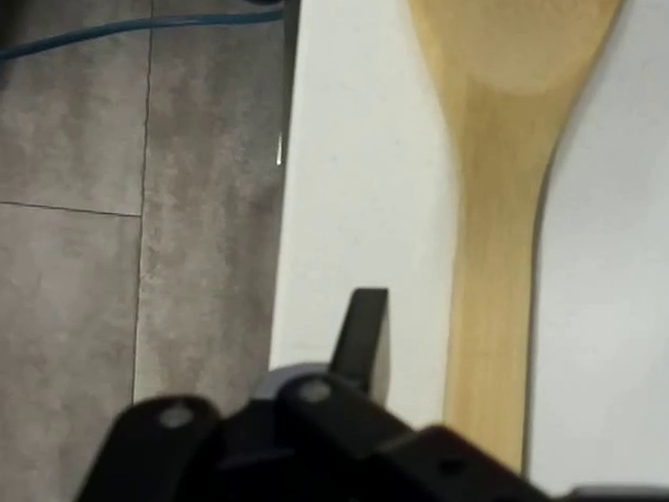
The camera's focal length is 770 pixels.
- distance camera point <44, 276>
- 44.2 in
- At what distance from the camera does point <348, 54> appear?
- 7.6 in
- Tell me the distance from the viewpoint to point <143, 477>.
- 3.9 in
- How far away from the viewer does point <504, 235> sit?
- 7.9 in
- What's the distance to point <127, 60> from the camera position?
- 41.5 in
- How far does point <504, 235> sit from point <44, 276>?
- 40.1 in
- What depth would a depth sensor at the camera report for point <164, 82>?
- 41.7 in
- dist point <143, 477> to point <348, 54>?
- 4.9 in
